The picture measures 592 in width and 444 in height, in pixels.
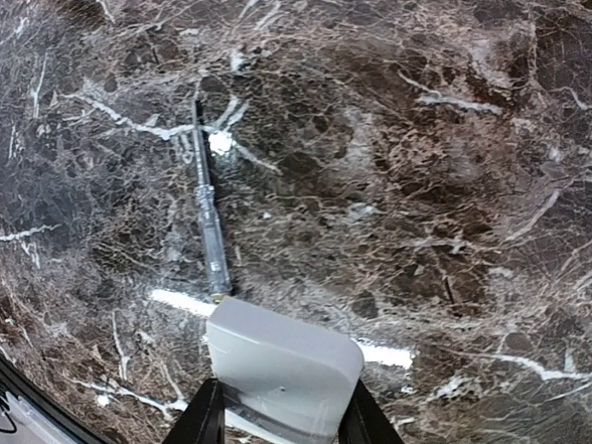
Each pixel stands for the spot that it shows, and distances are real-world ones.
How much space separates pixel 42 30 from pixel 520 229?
451 mm

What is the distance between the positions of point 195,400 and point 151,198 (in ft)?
0.596

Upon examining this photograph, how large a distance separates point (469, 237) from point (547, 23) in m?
0.136

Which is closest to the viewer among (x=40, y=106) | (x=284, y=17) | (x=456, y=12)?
(x=456, y=12)

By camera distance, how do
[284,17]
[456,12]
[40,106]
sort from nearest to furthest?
[456,12] → [284,17] → [40,106]

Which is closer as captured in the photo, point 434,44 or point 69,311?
point 434,44

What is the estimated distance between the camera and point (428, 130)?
17.2 centimetres

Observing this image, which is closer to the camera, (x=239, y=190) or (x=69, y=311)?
(x=239, y=190)

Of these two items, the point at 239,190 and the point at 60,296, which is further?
the point at 60,296

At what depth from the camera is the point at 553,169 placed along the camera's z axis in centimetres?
15.3

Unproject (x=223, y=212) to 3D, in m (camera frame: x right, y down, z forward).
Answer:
(-0.046, -0.006, 0.214)

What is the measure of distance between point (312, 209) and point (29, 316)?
1.190ft

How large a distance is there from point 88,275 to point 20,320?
187 mm

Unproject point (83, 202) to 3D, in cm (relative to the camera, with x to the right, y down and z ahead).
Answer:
(-18.1, -1.6, 25.5)

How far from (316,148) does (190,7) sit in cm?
14.0

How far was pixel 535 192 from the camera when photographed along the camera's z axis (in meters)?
0.158

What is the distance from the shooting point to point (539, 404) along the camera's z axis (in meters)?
0.166

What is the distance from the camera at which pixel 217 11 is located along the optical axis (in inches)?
7.80

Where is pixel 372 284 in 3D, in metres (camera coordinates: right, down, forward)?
(0.043, 0.035, 0.191)

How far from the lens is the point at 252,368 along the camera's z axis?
7.7 cm

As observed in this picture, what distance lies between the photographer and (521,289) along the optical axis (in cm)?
16.5

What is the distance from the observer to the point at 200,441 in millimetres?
67

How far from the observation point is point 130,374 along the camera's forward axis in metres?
0.263
